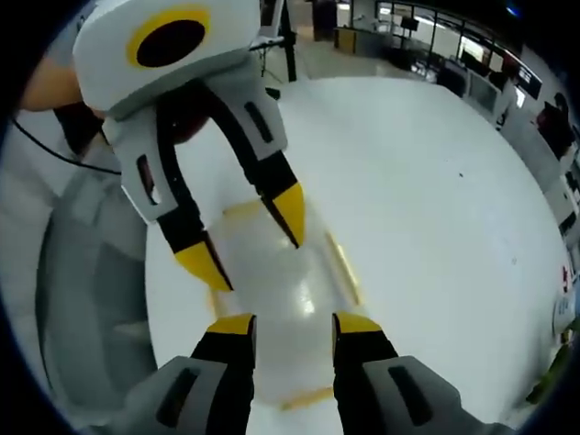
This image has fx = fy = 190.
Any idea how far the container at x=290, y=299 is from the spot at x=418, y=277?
Best guess: 16.1 cm.
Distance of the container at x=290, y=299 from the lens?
About 20.4 cm from the camera.
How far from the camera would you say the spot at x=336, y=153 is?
It's roughly 31.4 cm from the lens.
